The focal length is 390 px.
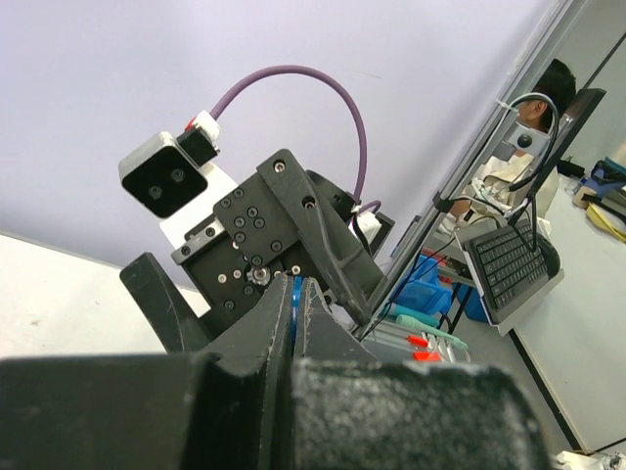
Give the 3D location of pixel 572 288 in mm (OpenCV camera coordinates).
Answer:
(1627, 304, 2364)

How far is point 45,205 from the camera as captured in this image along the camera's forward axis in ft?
2.617

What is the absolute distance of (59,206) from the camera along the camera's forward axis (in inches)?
31.44

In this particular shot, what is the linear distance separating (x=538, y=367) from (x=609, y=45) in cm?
237.0

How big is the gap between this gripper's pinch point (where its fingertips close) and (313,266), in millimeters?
102

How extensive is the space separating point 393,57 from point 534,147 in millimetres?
282

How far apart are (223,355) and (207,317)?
174 millimetres

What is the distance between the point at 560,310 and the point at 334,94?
2.409 m

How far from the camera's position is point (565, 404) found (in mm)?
2188

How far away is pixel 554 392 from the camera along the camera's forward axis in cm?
227.2

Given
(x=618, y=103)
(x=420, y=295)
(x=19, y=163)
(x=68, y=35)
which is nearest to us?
(x=68, y=35)

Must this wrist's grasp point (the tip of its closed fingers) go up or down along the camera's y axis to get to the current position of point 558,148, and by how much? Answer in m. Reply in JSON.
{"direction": "up", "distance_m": 0.145}

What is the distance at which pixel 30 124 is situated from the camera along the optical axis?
2.318 feet

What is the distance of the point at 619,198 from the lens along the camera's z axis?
7.418 ft

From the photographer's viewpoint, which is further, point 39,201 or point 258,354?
point 39,201

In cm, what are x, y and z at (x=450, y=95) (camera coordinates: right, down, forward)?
(24.0, -24.8, 65.9)

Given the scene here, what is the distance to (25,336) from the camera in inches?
25.14

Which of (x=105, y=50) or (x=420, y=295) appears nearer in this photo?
(x=105, y=50)

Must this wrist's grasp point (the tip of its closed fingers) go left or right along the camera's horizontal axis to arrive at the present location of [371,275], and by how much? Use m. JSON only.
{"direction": "right", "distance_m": 0.040}

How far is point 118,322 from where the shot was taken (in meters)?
0.726

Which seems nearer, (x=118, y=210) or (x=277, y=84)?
(x=277, y=84)

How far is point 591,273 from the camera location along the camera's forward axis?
89.61 inches

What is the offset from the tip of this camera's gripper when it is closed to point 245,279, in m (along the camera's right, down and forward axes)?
(-0.037, 0.009, 0.099)

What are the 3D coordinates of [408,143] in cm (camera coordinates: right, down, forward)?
(18.0, -17.7, 70.9)

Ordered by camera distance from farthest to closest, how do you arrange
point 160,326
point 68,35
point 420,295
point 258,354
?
point 420,295
point 68,35
point 160,326
point 258,354

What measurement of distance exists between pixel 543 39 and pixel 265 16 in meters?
0.433

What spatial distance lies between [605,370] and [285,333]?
2596 millimetres
